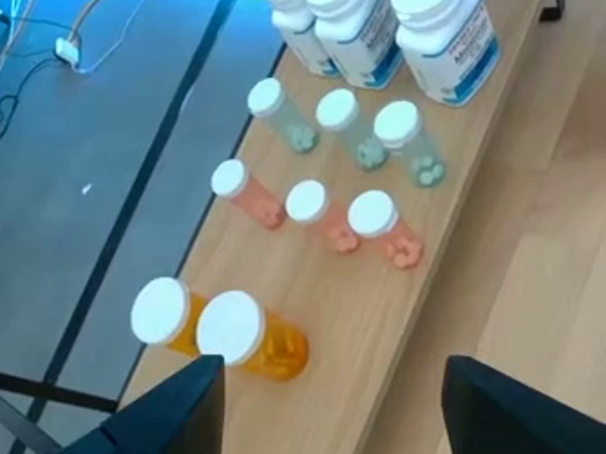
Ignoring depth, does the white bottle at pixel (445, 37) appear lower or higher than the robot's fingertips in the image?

The white bottle at pixel (445, 37) is higher in the image.

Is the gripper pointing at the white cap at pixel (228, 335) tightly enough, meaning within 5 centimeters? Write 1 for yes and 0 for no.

0

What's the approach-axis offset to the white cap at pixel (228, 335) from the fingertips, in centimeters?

21.3 centimeters ahead.

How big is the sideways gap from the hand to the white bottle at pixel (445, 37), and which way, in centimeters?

Around 8.6 centimeters to the right.

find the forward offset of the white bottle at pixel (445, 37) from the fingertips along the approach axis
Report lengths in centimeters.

About 27.5 centimeters, forward only.

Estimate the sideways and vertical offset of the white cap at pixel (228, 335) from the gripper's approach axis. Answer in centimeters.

Shift 4.1 centimeters to the left and 8.5 centimeters down.

